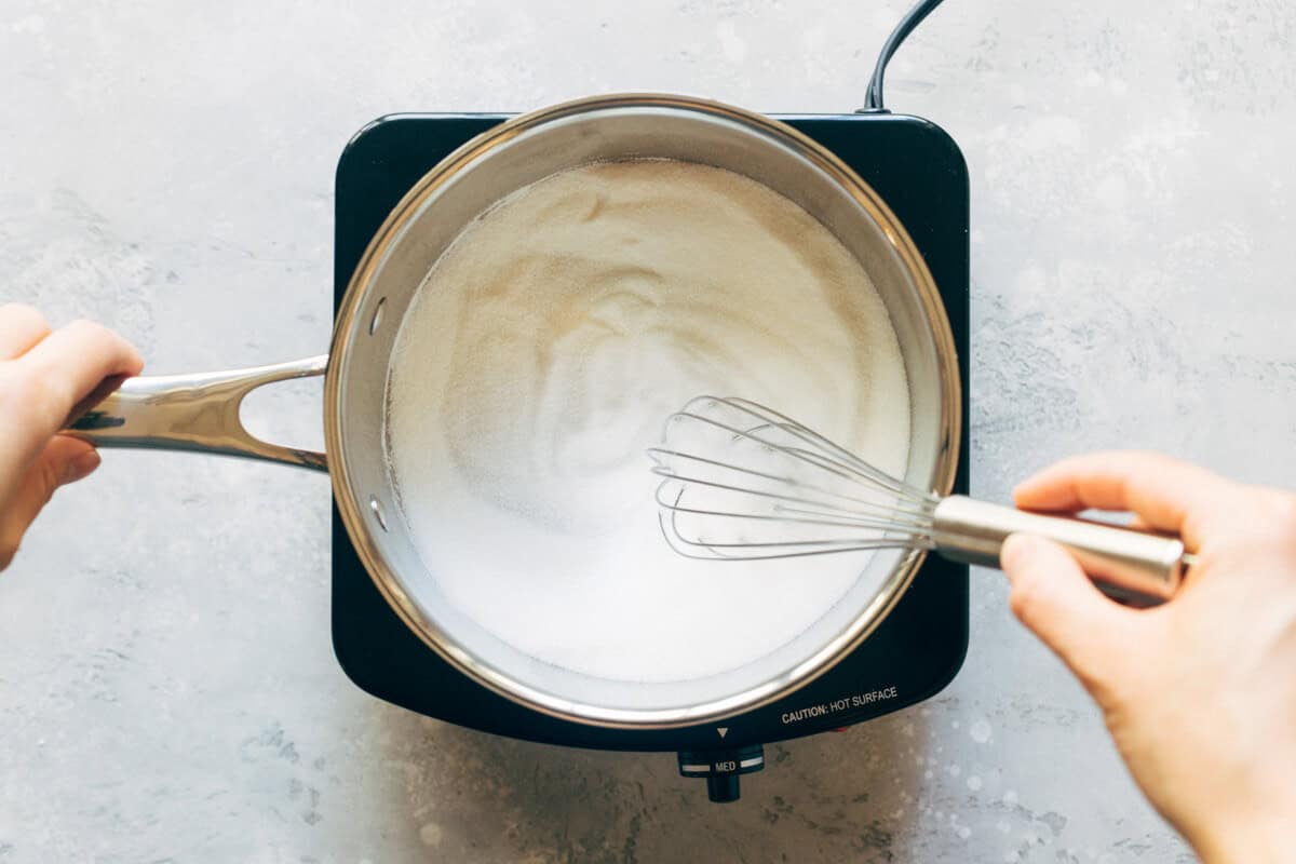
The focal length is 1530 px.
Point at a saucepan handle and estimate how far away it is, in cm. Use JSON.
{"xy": [196, 414], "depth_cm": 48.0}
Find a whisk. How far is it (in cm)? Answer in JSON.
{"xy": [858, 505], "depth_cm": 52.9}
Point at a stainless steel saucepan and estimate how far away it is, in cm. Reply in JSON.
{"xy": [390, 302], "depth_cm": 51.7}
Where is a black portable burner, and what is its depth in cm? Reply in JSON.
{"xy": [810, 709], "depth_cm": 54.3}
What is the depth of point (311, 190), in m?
0.612
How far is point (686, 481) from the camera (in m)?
0.530
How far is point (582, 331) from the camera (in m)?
0.542
